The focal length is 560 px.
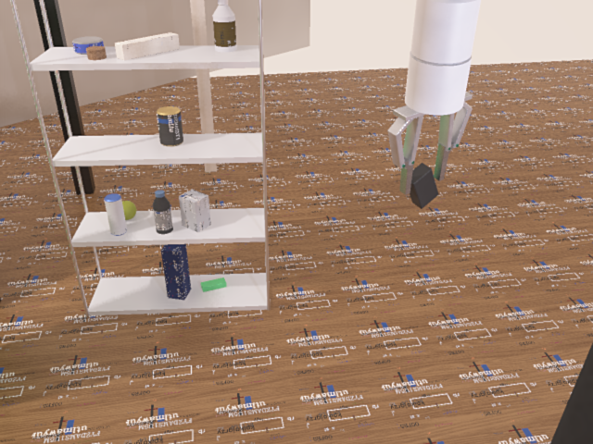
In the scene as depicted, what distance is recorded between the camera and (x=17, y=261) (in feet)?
7.403

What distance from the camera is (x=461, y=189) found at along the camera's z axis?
2.829m

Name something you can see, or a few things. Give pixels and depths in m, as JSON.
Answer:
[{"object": "block", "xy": [422, 186], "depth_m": 0.747}]

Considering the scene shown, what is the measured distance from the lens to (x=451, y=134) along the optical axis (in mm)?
724

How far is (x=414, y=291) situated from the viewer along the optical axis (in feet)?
6.856

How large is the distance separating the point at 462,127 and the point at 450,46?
0.483 feet

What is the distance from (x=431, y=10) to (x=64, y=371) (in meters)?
1.590

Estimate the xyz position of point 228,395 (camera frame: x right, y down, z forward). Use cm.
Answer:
(-20.2, 51.5, 165.2)

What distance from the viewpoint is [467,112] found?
0.719 meters

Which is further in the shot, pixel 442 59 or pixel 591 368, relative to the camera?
pixel 442 59

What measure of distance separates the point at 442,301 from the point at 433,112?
1495mm

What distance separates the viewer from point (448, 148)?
2.412ft

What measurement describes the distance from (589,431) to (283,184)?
2679 mm

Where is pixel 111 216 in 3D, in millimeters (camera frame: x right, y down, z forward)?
(-600, -17, 1807)

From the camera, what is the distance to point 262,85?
158.1 centimetres

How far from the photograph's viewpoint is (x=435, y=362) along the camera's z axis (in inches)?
69.82

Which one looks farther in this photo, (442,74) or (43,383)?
(43,383)
